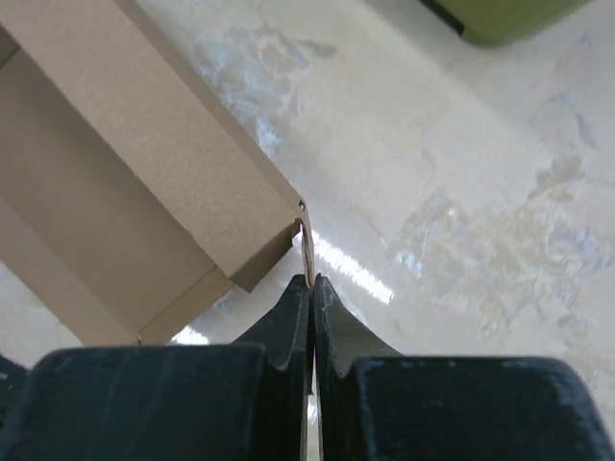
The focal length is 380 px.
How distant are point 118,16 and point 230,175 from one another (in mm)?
57

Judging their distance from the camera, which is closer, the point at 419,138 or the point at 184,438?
the point at 184,438

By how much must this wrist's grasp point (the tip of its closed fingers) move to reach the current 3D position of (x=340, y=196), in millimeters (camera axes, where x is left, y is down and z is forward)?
(-23, -51, 166)

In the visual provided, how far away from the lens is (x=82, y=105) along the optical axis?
11.2 centimetres

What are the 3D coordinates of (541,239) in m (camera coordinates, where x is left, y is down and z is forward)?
(-0.215, 0.003, 0.356)

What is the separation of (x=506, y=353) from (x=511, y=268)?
35.6 cm

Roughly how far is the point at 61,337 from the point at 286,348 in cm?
26.5

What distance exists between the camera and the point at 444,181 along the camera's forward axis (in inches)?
13.25

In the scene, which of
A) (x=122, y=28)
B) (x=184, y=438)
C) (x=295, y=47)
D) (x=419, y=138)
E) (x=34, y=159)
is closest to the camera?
(x=184, y=438)

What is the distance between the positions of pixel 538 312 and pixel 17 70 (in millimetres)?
461

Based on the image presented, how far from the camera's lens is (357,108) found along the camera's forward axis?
12.66 inches

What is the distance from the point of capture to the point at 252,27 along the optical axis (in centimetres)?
30.5

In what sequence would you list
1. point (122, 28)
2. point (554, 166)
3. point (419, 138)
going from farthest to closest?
point (554, 166), point (419, 138), point (122, 28)

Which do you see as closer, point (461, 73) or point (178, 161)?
point (178, 161)

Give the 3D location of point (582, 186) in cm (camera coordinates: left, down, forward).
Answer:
(-26.4, -4.9, 36.9)

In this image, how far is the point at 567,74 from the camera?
14.56 inches

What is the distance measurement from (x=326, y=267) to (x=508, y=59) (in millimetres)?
265

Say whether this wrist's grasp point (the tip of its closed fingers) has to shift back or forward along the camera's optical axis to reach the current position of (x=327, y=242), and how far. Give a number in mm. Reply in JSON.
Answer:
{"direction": "forward", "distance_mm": 163}

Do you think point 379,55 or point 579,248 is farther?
point 579,248

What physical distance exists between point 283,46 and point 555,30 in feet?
0.90

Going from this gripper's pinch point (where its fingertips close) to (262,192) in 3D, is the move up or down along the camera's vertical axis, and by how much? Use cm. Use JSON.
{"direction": "up", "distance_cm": 3.2}

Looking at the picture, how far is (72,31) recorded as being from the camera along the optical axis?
111mm

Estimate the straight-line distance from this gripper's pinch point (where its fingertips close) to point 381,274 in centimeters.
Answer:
18.1

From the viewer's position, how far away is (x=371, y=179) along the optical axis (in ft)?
1.06

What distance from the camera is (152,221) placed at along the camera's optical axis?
26.4 centimetres

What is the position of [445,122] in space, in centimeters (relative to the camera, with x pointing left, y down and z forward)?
(-11.7, -10.3, 33.9)

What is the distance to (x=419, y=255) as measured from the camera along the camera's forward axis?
1.080 ft
